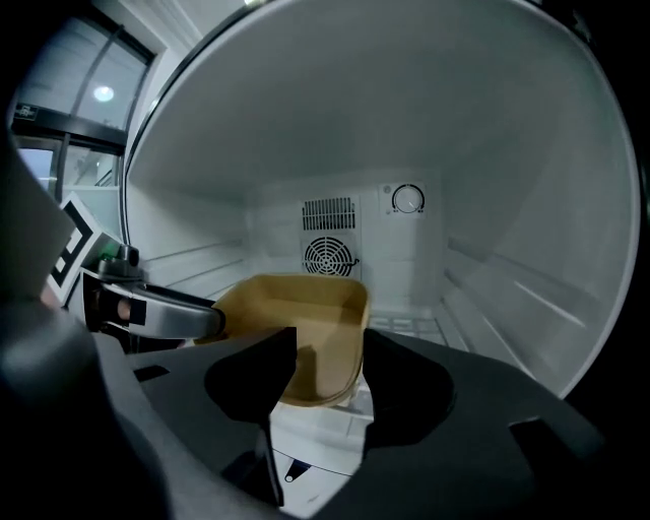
<question>Would you say the small dial at x=407, y=198 or the round fan grille at x=327, y=255 is farther from the camera?</question>
<answer>The round fan grille.</answer>
<question>Would you say the surface at x=259, y=317 or the surface at x=364, y=293 is farther from the camera?</question>
<answer>The surface at x=259, y=317.</answer>
<question>Would you say the surface at x=230, y=255 or the surface at x=372, y=141 is farther from the camera?</question>
<answer>The surface at x=230, y=255.</answer>
<question>Would you say the surface at x=229, y=275 or the surface at x=411, y=255 is farther from the camera?</question>
<answer>The surface at x=229, y=275.</answer>
<question>From the camera, how far is the surface at x=387, y=158?</question>
<answer>16.0 centimetres.</answer>
<question>Between the surface at x=229, y=275 and the small dial at x=407, y=198, what's the distance?</question>
<answer>32.4 centimetres.</answer>
